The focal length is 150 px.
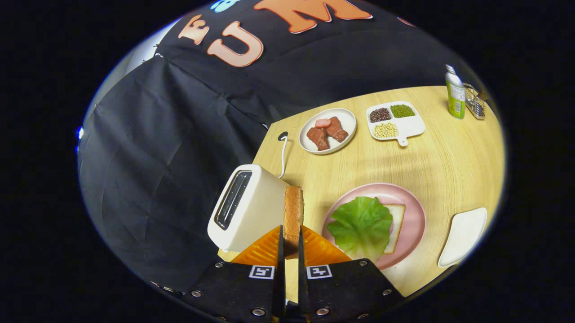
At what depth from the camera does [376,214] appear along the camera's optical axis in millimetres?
227

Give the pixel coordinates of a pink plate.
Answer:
(415, 220)

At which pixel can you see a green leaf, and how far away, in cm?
[361, 226], 23.5 cm

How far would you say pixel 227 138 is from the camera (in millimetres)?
984

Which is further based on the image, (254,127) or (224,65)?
(254,127)

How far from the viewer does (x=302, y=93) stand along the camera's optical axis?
2.388 feet

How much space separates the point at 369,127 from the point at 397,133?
87 mm

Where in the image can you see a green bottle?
(455, 92)

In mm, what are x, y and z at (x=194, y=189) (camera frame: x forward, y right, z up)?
(791, -626, -160)

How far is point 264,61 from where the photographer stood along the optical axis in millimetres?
546

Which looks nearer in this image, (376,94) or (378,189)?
(378,189)

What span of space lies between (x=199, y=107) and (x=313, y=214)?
3.379 ft

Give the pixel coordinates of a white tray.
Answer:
(465, 235)

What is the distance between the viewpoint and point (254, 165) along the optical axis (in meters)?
0.304

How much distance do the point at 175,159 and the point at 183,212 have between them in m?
0.380

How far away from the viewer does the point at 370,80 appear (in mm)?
476

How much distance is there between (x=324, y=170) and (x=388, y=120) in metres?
0.256

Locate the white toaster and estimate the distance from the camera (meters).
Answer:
(251, 206), 0.259 meters

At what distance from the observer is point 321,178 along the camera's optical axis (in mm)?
399

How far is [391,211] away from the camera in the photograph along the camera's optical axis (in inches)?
8.37

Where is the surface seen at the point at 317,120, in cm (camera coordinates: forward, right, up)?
(50.5, 9.3, 19.6)

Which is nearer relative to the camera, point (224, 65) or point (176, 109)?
point (224, 65)

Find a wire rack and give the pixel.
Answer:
(475, 102)
